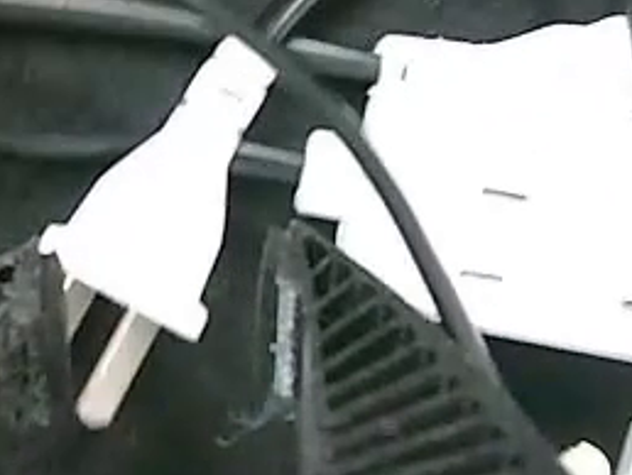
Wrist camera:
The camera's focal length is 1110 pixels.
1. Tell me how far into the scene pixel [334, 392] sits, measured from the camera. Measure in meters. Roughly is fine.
It's 0.11 meters away.
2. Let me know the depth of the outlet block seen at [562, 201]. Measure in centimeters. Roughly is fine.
Roughly 16 centimeters.
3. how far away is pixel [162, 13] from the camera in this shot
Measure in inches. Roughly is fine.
It's 6 inches away.
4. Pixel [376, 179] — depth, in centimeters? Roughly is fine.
Estimated at 15 centimeters.
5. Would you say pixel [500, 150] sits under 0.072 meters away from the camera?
no
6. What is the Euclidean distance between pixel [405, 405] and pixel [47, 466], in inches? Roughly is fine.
3 inches or so.
